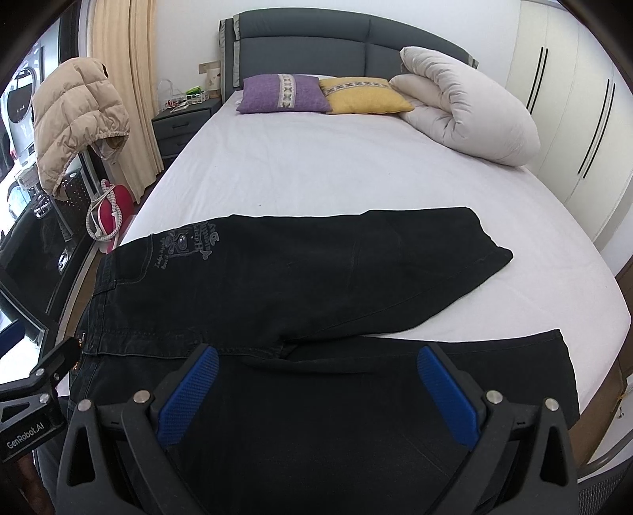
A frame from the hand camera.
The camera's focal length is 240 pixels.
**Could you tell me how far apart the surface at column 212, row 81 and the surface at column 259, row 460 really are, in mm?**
Straight line: 2092 mm.

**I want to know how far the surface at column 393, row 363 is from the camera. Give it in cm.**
Depth: 22.7 cm.

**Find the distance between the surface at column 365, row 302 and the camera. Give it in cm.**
Depth: 27.5 cm.

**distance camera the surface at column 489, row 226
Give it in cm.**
I'd say 44.2 cm.

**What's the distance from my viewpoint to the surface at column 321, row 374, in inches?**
About 8.6 in.

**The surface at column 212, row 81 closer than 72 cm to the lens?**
no

